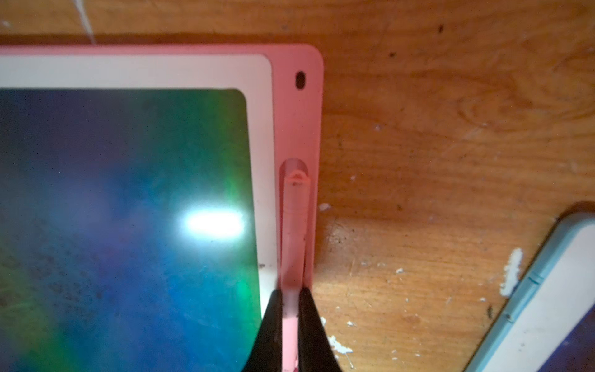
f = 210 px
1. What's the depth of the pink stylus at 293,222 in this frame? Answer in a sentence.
From the lens, the pink stylus at 293,222 is about 8.2 cm away.
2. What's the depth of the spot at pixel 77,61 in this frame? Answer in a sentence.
From the lens, the spot at pixel 77,61 is about 6.5 cm away.
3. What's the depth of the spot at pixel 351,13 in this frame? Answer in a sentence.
From the lens, the spot at pixel 351,13 is about 6.2 cm away.
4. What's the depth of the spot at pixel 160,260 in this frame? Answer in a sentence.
From the lens, the spot at pixel 160,260 is about 9.6 cm away.
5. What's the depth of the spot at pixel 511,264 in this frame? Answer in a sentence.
From the lens, the spot at pixel 511,264 is about 9.5 cm away.
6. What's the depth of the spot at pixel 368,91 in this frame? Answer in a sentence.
From the lens, the spot at pixel 368,91 is about 7.0 cm away.
